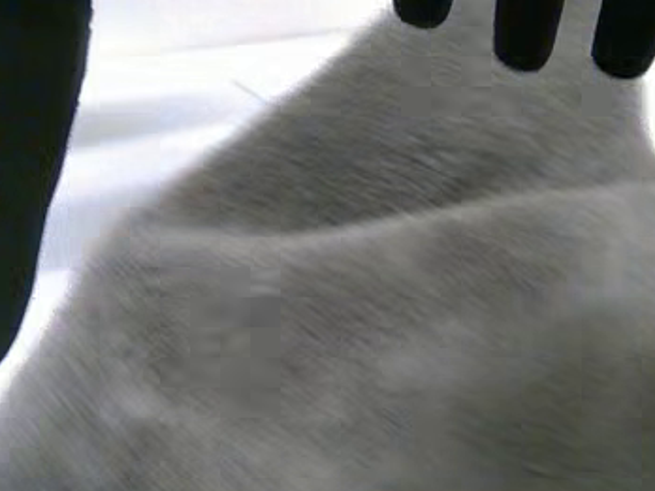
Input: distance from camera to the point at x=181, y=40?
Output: The point at x=181, y=40 sits about 823 mm away.
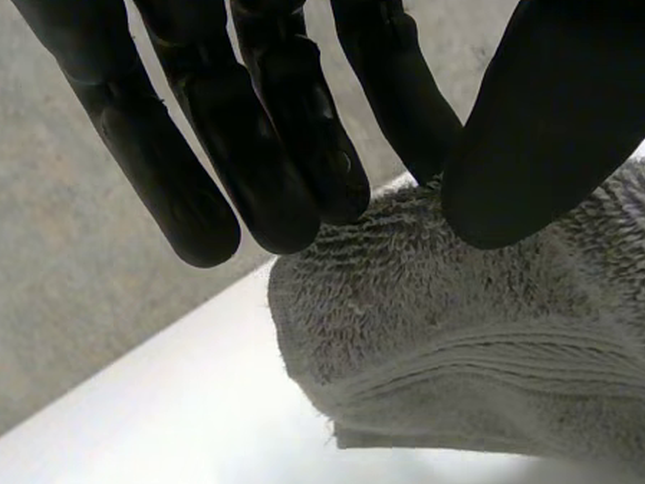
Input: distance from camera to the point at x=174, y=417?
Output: The point at x=174, y=417 sits about 472 mm away.
